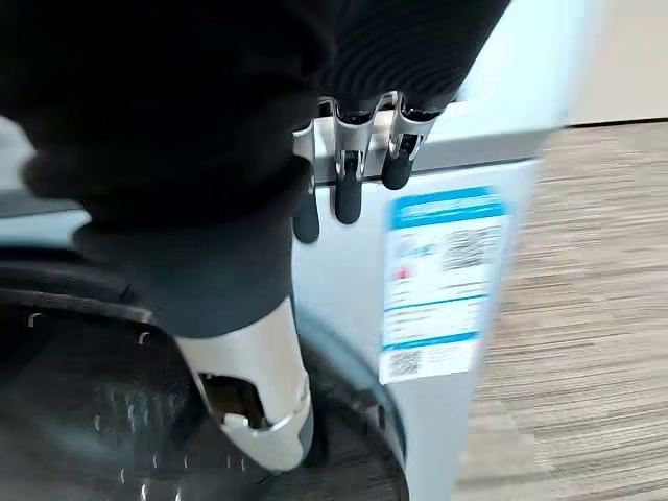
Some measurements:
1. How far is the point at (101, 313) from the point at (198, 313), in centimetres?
approx. 14.5 centimeters
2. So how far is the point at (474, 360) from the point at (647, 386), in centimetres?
approx. 85.7 centimeters
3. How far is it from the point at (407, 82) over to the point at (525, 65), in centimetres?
approx. 12.3 centimeters
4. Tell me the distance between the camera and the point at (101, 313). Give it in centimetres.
approx. 18.2 centimeters
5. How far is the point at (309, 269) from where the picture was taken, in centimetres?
approx. 20.1 centimeters
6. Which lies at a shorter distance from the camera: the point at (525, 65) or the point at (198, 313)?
the point at (198, 313)
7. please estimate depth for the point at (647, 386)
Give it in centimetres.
approx. 75.7 centimeters
